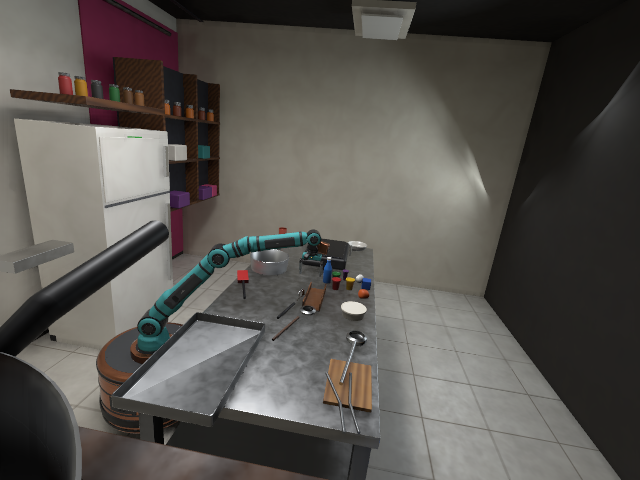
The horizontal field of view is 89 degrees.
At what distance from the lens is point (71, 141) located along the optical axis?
7.151ft

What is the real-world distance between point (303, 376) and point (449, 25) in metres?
3.619

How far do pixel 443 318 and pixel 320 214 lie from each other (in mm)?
1962

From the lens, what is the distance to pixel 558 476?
6.443 feet

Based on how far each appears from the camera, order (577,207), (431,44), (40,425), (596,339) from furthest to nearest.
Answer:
(431,44), (577,207), (596,339), (40,425)

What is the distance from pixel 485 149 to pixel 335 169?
1.785 meters

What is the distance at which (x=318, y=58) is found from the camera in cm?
384.4

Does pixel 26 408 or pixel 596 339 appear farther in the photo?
pixel 596 339

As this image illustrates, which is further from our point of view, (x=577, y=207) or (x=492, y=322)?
(x=492, y=322)

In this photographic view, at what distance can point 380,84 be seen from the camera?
12.557 feet

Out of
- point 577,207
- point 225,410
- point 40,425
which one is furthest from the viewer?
point 577,207

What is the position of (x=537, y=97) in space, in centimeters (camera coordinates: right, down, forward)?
(240.5, -157.6, 362.9)

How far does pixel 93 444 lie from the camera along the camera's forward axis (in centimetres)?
21.8

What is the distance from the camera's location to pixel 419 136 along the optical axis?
392.3cm

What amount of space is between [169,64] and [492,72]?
3722 mm

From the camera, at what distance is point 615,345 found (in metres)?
2.153

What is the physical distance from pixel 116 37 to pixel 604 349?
4.748 meters

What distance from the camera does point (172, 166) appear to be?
11.310 feet

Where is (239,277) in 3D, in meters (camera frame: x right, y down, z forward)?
(-0.525, 0.245, 2.142)

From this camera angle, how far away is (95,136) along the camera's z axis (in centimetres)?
214.6

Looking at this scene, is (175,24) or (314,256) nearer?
(314,256)

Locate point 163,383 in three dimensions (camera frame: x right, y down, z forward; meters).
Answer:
(-0.587, 0.539, 1.232)

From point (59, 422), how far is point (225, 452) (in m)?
1.567
